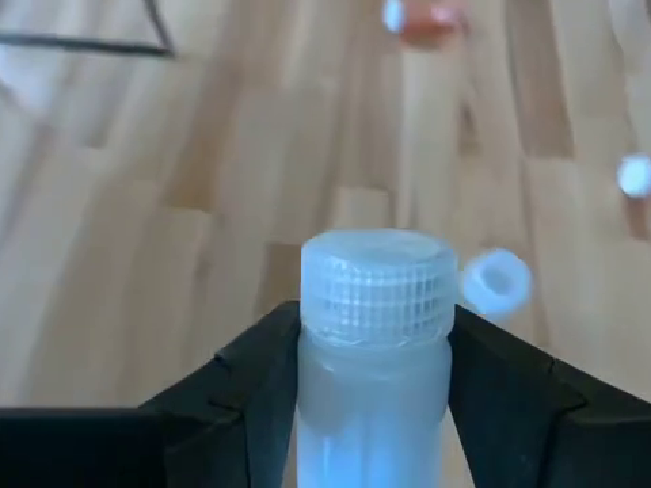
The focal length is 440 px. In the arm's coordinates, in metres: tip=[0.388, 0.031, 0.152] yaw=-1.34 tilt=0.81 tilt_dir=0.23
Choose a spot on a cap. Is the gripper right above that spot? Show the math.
Cap: pixel (377, 288)
Going straight down, the gripper lands at: (377, 324)
Error right in the image ≈ -0.001 m
Error up in the image ≈ -0.002 m
Image right, in the arm's axes = (cos(yaw), sin(yaw)) = (cos(-1.34), sin(-1.34)) = (0.229, -0.973)
Image up, in the arm's axes = (-sin(yaw), cos(yaw)) = (0.973, 0.229)
Move = error right × image right + error up × image up = -0.001 × (0.229, -0.973) + (-0.002) × (0.973, 0.229) = (-0.002, 0.001) m
New position = tip + move = (0.388, 0.031) + (-0.002, 0.001) = (0.386, 0.032) m
Distance to move = √((-0.002)² + 0.001²) = 0.002 m
Lined up (within 0.02 m)? 0.002 < 0.02, so yes
